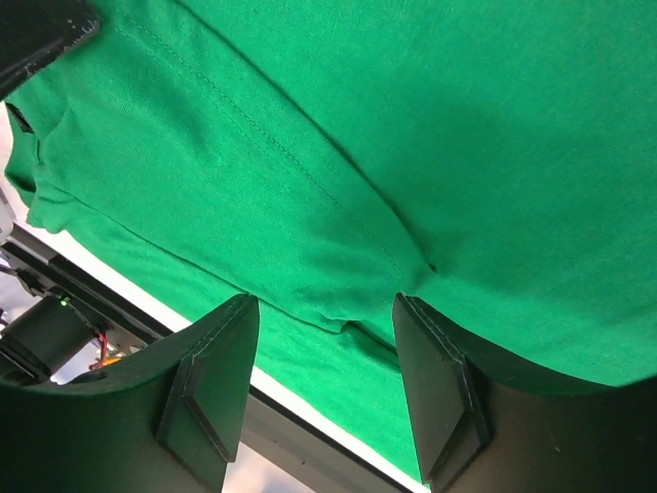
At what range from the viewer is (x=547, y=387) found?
62 millimetres

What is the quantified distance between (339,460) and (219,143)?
29.3 centimetres

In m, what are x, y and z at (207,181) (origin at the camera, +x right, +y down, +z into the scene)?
(-0.055, -0.030, 0.188)

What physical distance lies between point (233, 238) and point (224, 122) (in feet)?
0.222

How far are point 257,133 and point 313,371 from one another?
0.158m

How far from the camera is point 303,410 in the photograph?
0.313 metres

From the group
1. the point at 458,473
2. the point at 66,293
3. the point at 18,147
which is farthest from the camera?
the point at 66,293

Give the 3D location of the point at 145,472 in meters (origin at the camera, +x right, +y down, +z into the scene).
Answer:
(-0.029, 0.037, 0.064)

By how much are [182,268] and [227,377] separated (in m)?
0.161

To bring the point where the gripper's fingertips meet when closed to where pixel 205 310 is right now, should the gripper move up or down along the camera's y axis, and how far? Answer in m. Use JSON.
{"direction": "down", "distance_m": 0.026}

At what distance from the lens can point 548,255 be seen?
13.4 centimetres

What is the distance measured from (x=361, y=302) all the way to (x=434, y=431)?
9.5 cm

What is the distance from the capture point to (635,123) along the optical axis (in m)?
0.100

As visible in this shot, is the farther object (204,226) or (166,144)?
(204,226)

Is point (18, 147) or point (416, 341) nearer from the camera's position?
point (416, 341)

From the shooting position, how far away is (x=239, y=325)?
0.118 m

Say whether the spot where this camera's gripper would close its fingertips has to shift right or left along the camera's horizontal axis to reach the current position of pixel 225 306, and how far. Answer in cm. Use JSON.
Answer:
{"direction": "left", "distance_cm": 2.8}

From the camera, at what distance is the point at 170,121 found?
0.170 metres

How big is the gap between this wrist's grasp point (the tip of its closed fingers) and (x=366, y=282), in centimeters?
3.7

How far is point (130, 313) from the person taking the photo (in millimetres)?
365

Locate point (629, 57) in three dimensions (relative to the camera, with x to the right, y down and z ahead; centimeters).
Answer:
(7.0, -4.4, 9.3)

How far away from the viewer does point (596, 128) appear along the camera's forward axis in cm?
10.5

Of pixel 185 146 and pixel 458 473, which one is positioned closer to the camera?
pixel 458 473

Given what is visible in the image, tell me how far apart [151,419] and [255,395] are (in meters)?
0.304

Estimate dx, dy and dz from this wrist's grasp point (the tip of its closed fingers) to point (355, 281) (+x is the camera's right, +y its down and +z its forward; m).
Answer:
(0.016, -0.002, 0.033)

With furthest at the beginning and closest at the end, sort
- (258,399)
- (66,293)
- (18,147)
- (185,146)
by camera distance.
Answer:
(66,293) > (258,399) > (18,147) > (185,146)

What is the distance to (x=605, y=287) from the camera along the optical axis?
131mm
